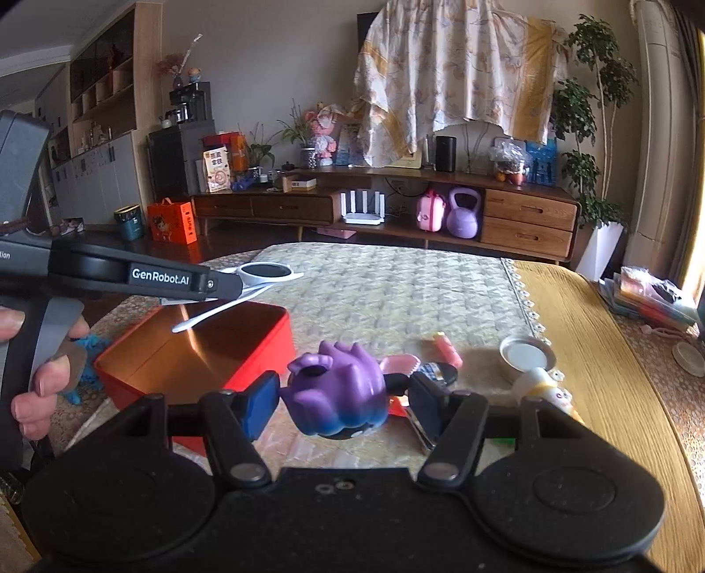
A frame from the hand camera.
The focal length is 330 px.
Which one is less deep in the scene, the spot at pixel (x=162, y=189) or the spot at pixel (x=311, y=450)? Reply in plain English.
The closer one is the spot at pixel (x=311, y=450).
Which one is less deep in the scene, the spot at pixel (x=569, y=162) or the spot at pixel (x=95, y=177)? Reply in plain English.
It looks like the spot at pixel (x=569, y=162) is nearer.
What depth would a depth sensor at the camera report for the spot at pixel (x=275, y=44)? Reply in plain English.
1.69m from the camera.
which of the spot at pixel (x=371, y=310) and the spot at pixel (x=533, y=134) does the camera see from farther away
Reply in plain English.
The spot at pixel (x=533, y=134), I'd say.
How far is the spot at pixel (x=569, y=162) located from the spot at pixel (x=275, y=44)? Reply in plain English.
About 1.99m.
